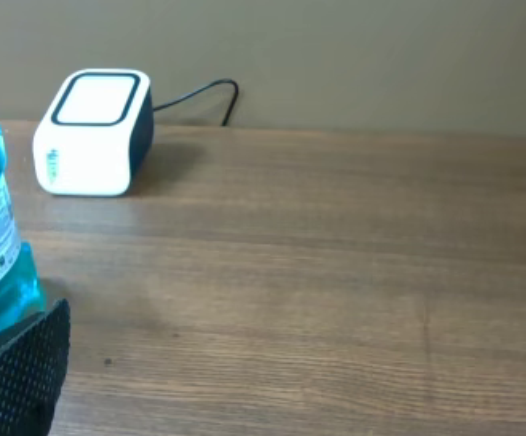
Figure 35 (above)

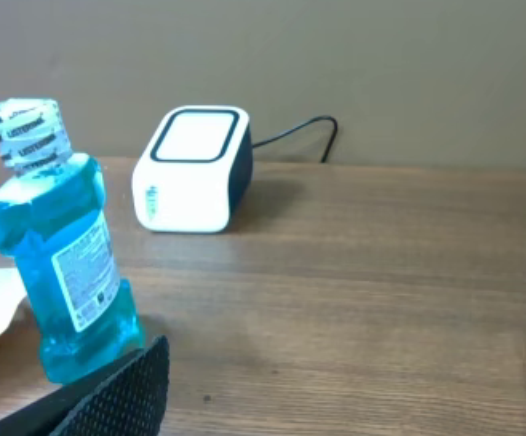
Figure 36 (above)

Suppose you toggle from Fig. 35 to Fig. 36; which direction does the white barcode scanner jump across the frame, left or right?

right

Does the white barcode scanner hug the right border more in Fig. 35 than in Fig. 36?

no

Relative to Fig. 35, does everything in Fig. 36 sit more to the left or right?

right

